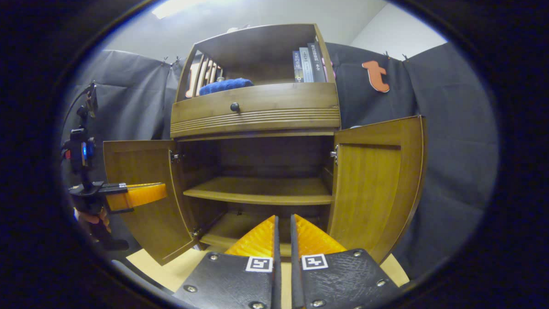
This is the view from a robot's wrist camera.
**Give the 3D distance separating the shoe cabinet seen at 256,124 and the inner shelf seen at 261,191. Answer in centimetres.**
~25.3 cm

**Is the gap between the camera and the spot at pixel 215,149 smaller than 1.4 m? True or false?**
True

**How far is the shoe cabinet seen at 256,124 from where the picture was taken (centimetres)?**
~36.6 cm

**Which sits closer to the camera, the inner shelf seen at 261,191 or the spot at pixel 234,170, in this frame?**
The inner shelf seen at 261,191

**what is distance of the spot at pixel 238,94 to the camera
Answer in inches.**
~14.8 in

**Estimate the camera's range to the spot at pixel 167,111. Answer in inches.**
~27.7 in

